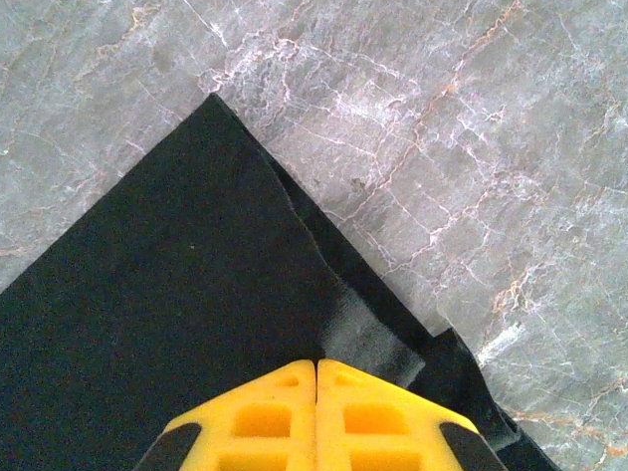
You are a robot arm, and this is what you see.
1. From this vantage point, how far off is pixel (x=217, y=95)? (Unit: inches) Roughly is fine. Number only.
7
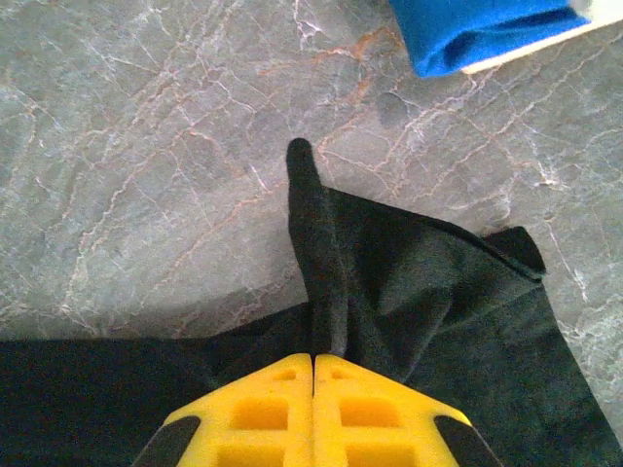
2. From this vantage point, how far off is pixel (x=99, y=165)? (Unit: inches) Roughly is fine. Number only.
6
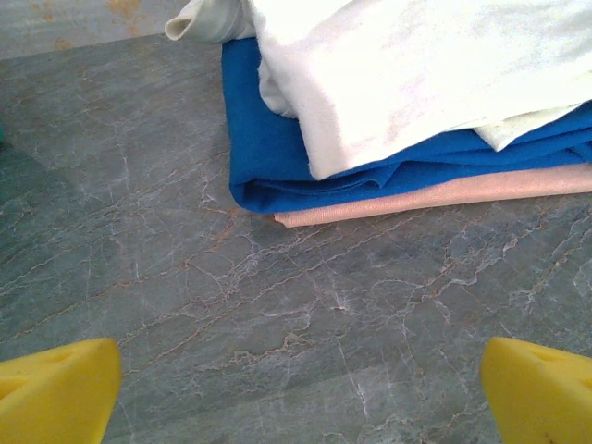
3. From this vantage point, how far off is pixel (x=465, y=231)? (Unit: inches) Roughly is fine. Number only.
8
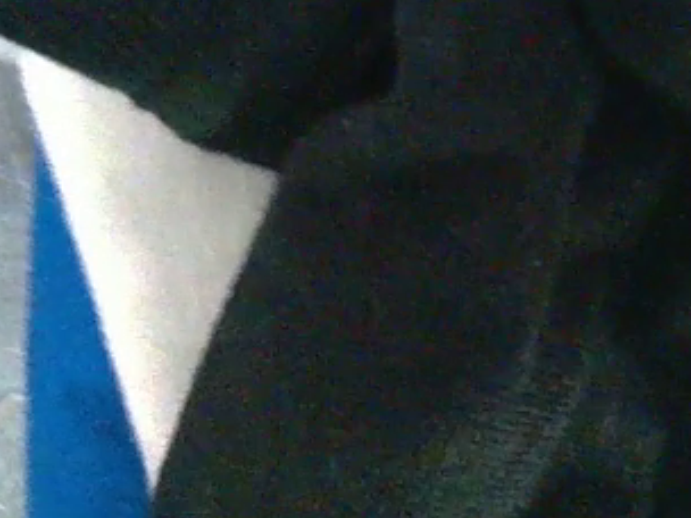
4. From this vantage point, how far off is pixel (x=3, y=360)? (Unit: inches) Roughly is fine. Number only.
7
